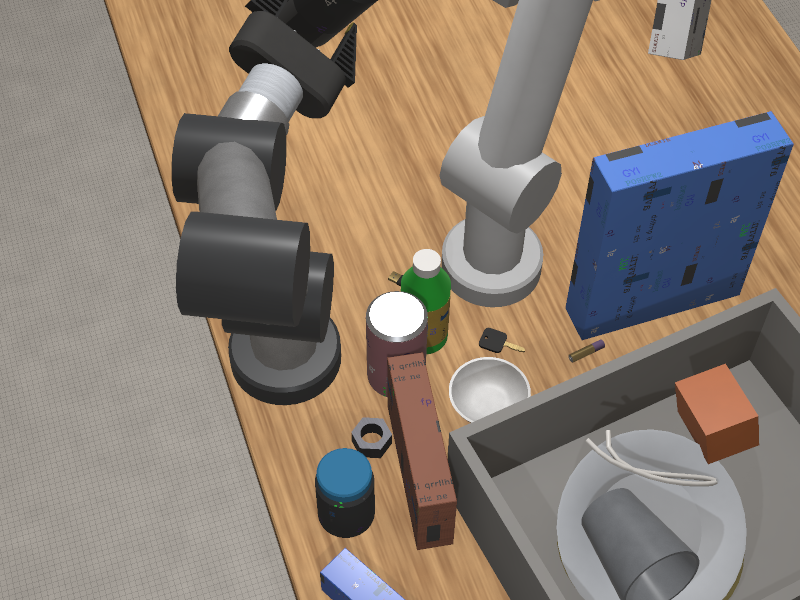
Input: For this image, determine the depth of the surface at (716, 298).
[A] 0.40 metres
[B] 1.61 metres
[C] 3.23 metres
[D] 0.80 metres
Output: [B]
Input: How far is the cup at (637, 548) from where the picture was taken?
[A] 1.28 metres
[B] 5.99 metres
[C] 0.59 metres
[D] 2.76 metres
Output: [A]
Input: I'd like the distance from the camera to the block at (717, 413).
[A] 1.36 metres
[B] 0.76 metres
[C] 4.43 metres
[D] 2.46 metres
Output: [A]
